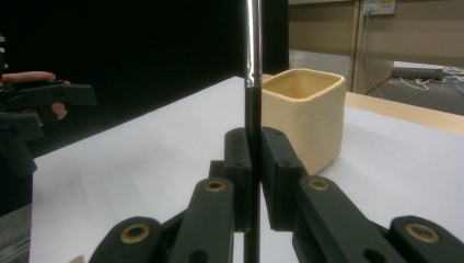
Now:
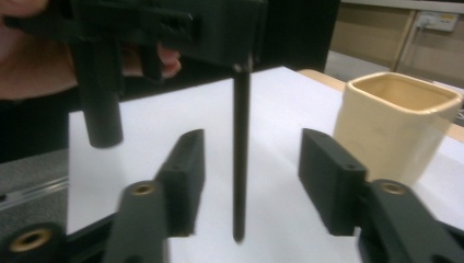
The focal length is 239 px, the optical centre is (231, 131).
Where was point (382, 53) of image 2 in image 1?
[340, 43]
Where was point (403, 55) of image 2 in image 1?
[358, 42]
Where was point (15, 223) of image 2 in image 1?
out of view
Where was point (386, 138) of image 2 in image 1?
[289, 126]
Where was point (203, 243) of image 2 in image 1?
hidden
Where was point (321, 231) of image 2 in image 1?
hidden
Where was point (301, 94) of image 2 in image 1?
hidden
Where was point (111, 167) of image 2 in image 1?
[71, 200]
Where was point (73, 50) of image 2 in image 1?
out of view
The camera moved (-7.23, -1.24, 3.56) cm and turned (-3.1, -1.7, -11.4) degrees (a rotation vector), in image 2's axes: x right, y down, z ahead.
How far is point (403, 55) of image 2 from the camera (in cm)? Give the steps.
Match in image 1: (358, 42)
Lens distortion: small
Without the rotation = (358, 42) rotated by (3.1, 1.7, 11.4) degrees = (387, 54)
Shift in x = 387 − 403 = -16 px
Pixels from centre = 387 − 231 = 156 px
Depth = (focal length × move right − pixels from centre × move ahead) ÷ shift = (239 × (-7.23) − 156 × 3.56) ÷ (-16) = (-1727.97 − 555.36) ÷ (-16) = -2283.33 ÷ (-16) = 142.7 cm
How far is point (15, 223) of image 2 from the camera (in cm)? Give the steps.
Match in image 1: out of view, so can't triangulate
Depth ≈ 103.1 cm
